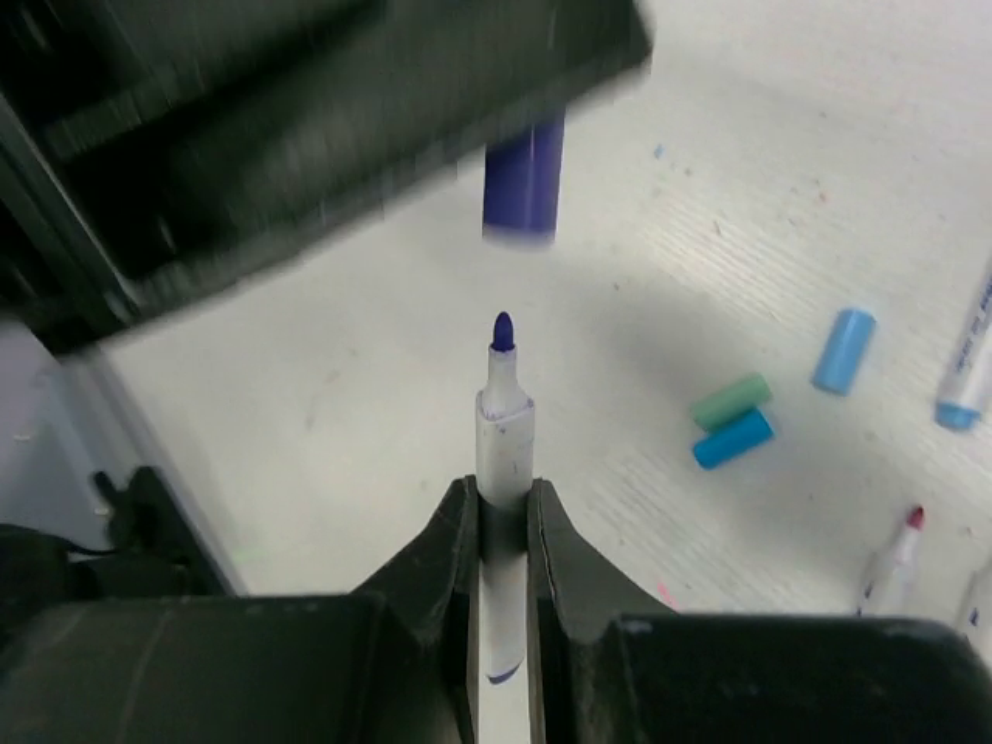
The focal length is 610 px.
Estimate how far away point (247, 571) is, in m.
0.39
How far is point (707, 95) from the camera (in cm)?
26.9
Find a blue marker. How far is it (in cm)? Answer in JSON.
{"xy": [966, 388], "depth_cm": 20.8}
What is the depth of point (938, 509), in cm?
20.9
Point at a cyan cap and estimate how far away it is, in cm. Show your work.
Position in the image: (853, 332)
Opposite edges: (828, 390), (860, 311)
Span in the image = sqrt((860 - 828)**2 + (390 - 311)**2) = 85 px
Real span ~ 3.2 cm
Depth = focal length * real span / span in the image = 610 * 3.2 / 85 = 23.0 cm
